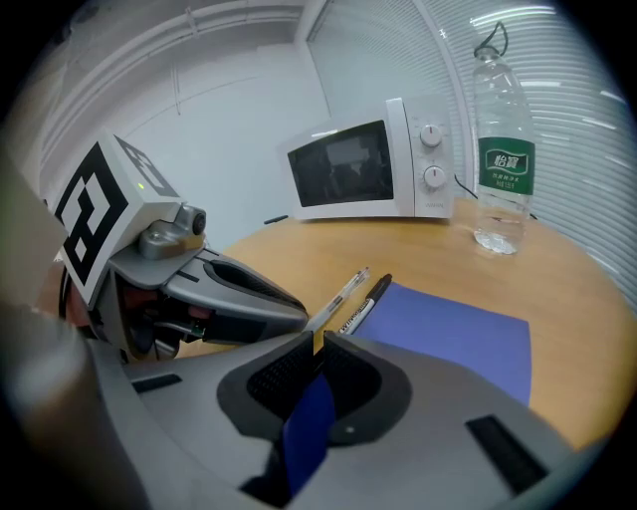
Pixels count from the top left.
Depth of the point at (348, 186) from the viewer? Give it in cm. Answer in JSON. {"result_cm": 33.3}
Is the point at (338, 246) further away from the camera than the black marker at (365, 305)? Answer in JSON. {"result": true}
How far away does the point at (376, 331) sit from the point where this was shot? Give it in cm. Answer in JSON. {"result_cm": 11.8}
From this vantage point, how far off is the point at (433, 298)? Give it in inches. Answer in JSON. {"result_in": 5.0}
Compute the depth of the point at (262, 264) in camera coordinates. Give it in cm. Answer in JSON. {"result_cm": 30.0}
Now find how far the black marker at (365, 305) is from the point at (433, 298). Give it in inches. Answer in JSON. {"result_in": 2.8}
